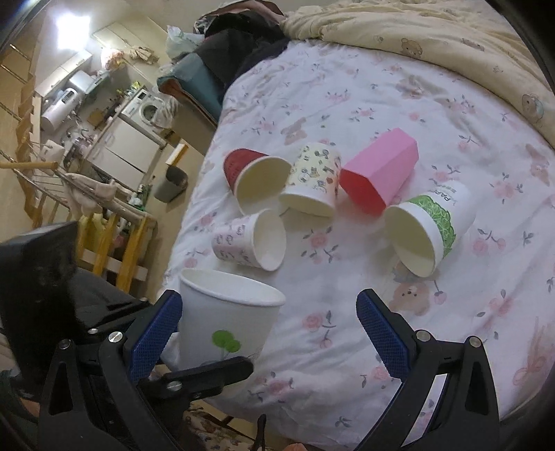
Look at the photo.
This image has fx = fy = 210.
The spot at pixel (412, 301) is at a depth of 6.3 inches.
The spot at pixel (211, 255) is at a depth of 12.4 inches.
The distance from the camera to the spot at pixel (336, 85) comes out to 14.2 inches.
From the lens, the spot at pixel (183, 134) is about 35.7 inches away.
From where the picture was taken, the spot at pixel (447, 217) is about 5.0 inches away.
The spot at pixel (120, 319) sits 5.0 inches from the camera.
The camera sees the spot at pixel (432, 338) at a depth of 2.3 inches.
